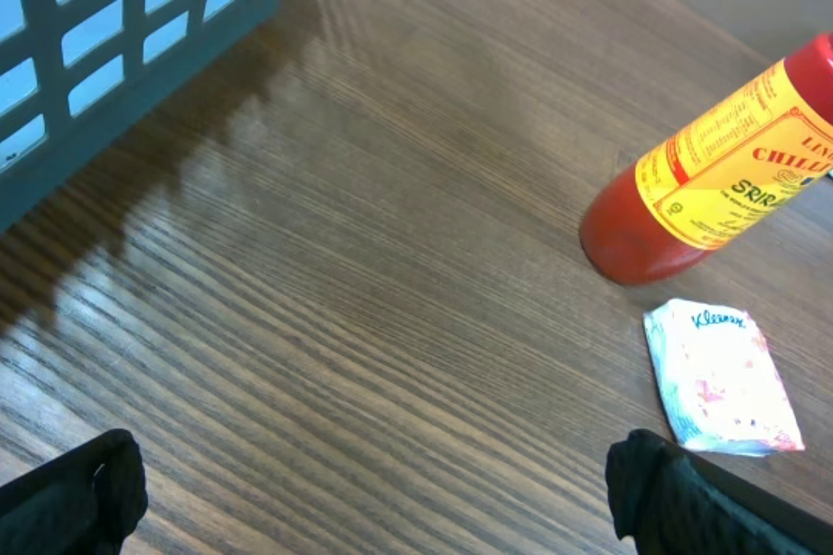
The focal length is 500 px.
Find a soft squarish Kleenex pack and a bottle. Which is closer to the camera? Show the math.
Soft squarish Kleenex pack: at (727, 406), depth ~ 23.3 cm
Bottle: at (792, 124), depth ~ 19.1 cm
Depths: 19.1 < 23.3
Answer: bottle
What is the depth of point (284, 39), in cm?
28.8
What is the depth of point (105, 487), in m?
0.084
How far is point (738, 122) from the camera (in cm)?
20.6
